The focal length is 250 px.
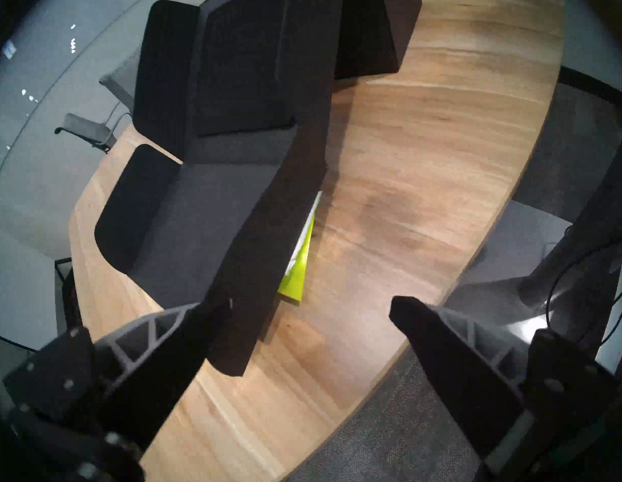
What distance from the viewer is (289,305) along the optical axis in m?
0.20

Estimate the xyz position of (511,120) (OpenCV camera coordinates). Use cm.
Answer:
(17.1, -10.2, 17.8)

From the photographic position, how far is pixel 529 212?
0.72 metres

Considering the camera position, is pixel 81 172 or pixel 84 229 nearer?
pixel 84 229

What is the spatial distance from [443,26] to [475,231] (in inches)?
12.22

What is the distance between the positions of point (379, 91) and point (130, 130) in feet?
2.57

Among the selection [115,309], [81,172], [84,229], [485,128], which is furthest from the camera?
[81,172]

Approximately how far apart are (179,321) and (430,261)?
0.15 meters

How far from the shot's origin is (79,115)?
1.66m

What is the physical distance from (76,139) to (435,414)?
298.8 centimetres

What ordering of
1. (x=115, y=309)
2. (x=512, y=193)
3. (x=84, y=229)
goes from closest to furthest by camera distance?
(x=512, y=193) → (x=115, y=309) → (x=84, y=229)

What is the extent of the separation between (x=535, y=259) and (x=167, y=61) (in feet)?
3.24

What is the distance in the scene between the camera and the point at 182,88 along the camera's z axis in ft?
0.85

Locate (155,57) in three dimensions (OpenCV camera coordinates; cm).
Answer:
(-17.3, -20.3, 22.8)

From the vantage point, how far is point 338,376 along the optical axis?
0.16 meters

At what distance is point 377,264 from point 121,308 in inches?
13.28

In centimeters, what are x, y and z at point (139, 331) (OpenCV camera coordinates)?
(-5.5, 2.9, 7.2)

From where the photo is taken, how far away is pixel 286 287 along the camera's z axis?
0.20 metres

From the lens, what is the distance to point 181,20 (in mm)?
233

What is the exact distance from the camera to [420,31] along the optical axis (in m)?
0.28

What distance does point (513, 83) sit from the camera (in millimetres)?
190

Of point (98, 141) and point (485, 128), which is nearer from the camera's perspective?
point (485, 128)

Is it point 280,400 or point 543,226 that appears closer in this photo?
point 280,400
